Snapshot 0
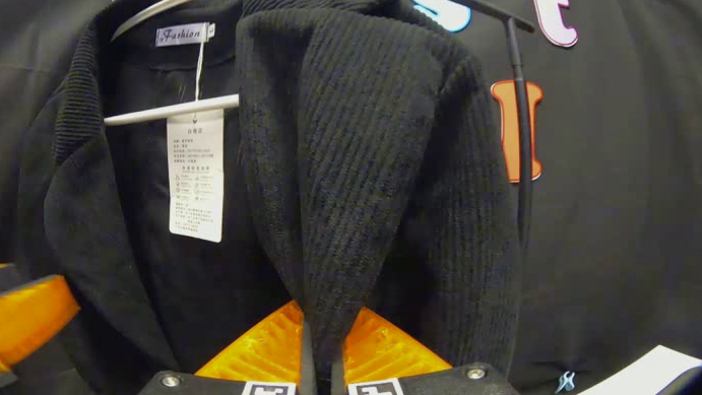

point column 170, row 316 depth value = 22 cm
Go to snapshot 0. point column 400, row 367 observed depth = 9 cm
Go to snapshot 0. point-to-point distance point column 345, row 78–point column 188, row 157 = 14 cm
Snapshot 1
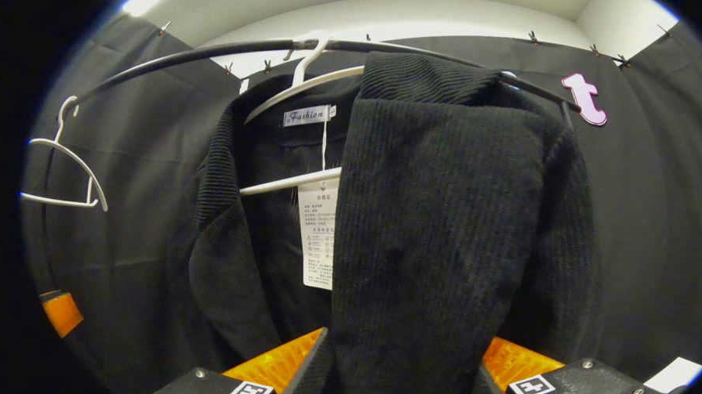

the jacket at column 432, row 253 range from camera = 10 cm
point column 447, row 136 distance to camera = 11 cm
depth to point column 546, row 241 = 9 cm
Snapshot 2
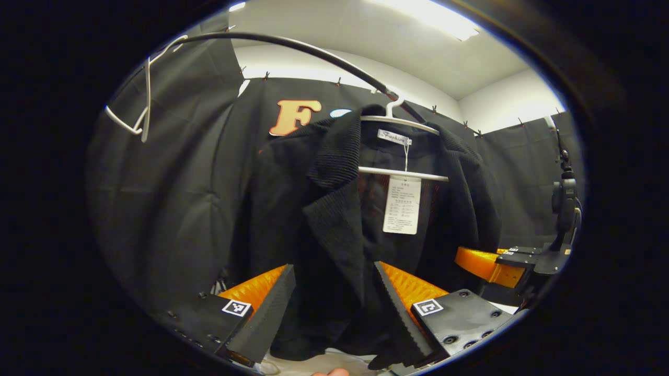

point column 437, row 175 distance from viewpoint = 20 cm
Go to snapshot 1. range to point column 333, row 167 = 20 cm
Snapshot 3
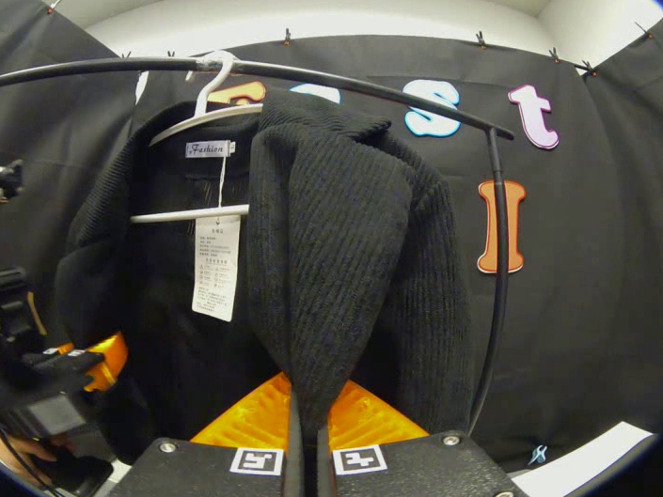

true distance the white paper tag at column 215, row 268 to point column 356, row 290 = 16 cm
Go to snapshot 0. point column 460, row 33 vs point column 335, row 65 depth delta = 63 cm
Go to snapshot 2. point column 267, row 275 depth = 11 cm
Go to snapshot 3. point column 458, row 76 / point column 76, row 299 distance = 115 cm
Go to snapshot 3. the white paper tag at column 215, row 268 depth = 24 cm
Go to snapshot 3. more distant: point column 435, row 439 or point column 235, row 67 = Point column 235, row 67
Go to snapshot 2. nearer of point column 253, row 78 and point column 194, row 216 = Point column 194, row 216
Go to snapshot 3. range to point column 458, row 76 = 80 cm
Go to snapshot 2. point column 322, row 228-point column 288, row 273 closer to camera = Point column 288, row 273
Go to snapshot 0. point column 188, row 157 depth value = 20 cm
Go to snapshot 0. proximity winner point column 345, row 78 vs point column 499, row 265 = Point column 345, row 78
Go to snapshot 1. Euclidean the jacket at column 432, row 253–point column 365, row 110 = 9 cm
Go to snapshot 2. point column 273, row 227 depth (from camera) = 20 cm
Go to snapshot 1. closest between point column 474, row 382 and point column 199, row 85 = Point column 474, row 382
